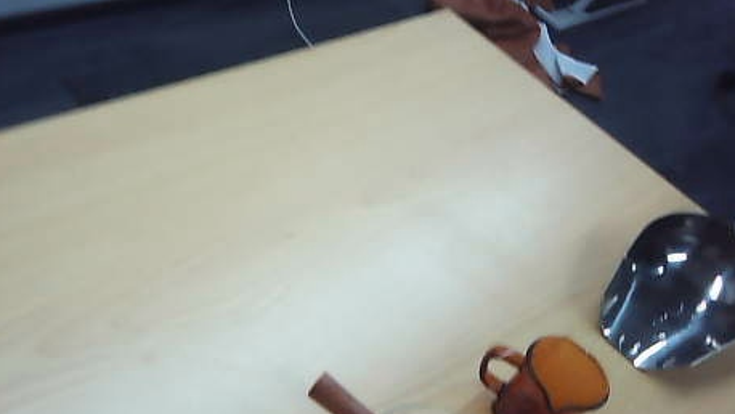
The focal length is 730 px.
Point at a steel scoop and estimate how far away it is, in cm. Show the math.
Pixel: (687, 289)
Endpoints: (686, 212), (731, 344)
Span in the image = sqrt((731 - 686)**2 + (344 - 212)**2) = 139 px
Physical span ~ 12.9 cm
Distance from the camera = focal length * physical span / span in the image = 730 * 12.9 / 139 = 67.7 cm
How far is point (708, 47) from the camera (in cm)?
304.0
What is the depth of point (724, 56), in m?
3.025
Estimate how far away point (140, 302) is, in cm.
50.4
